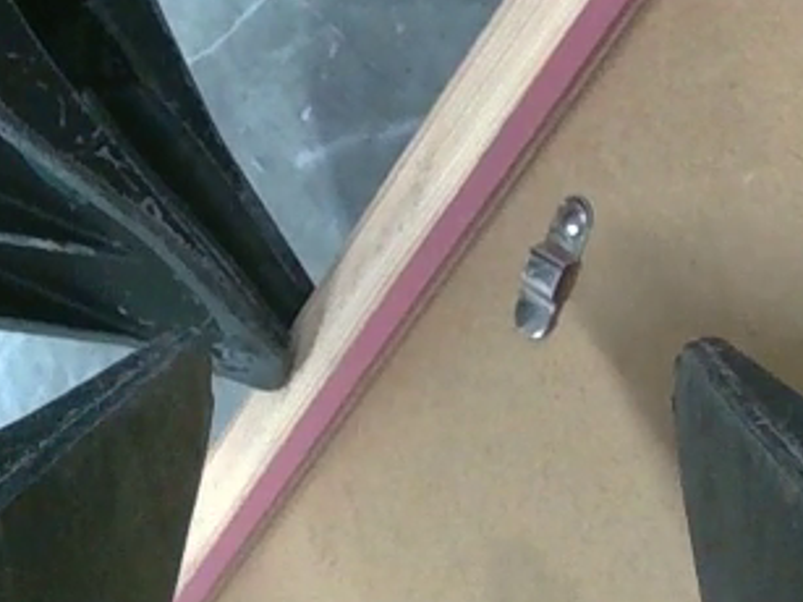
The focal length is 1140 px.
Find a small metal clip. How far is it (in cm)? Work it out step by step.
Pixel: (553, 260)
Edge pixels: (526, 336), (576, 196)
Size in the image = √((576 - 526)² + (336 - 196)²) = 149 px
Real size ≈ 2.3 cm
Depth = focal length · real size / size in the image = 1140 · 2.3 / 149 = 17.6 cm
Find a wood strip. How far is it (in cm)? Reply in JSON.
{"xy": [370, 289], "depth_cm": 20.2}
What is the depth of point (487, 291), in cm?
18.7
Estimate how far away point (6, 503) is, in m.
0.088
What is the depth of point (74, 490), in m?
0.100
